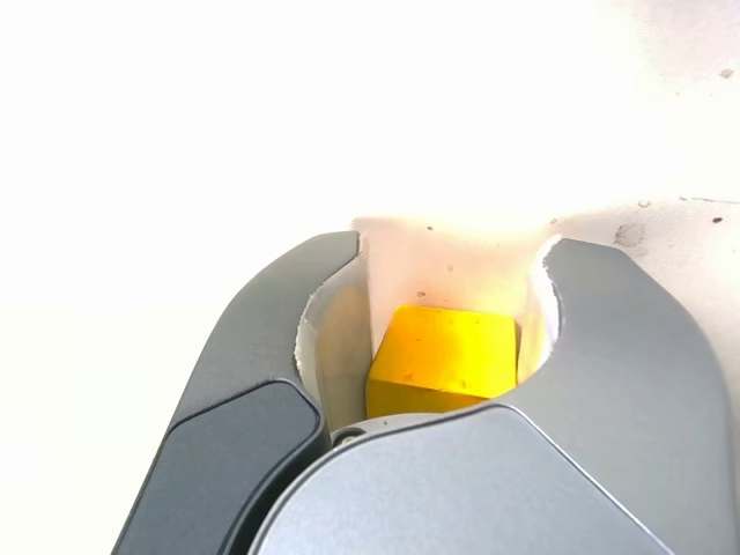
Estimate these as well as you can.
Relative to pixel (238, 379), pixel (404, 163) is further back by 2.2 inches.
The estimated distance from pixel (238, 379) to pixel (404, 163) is 3.3 inches.
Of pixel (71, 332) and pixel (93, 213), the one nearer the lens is pixel (93, 213).
